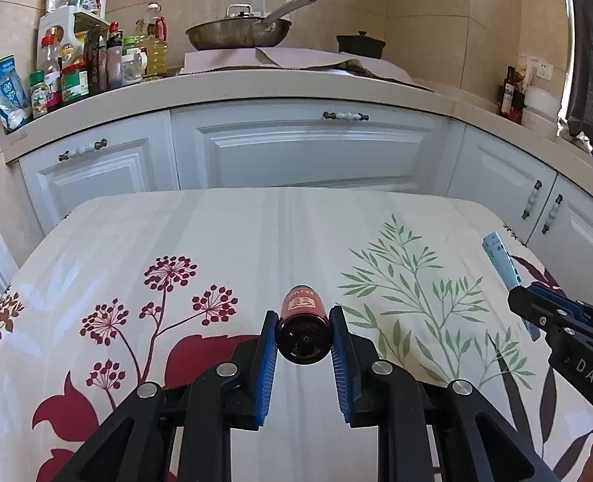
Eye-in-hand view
From the viewpoint of this shot, is the small dark bottle @ [304, 330] under 4.6 centimetres away? True or false? False.
From the viewpoint of this shot, is the point at [319, 84] under 40 centimetres away? True or false? False.
From the viewpoint of this shot, is the point at [427, 141] under 120 centimetres away? True or false? True.
From the viewpoint of this shot, is the flowered tabletop @ [221, 238] under 40 centimetres away? True or false? True.
From the viewpoint of this shot, is the point at [254, 409] under 20 centimetres away? True or false? True.
From the viewpoint of this shot, is the point at [117, 267] under 50 centimetres away? True or false? True.
The point at [491, 228] or the point at [346, 437]: which one is nearer the camera? I'd say the point at [346, 437].
what is distance of the point at [412, 254] to the camera
Measure in cm. It's 28.4 centimetres away.
